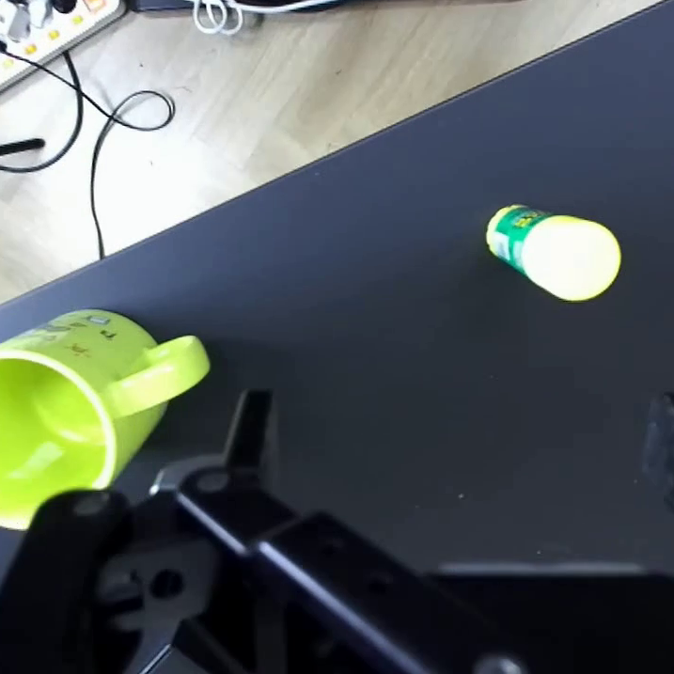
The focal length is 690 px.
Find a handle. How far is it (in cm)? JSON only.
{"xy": [176, 360], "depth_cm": 32.3}
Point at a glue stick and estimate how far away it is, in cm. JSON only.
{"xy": [560, 247], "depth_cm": 25.8}
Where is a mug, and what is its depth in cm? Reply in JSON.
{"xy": [42, 412], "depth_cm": 37.7}
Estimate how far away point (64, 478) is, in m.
0.349
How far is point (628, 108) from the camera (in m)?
0.353
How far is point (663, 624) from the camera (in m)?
0.086
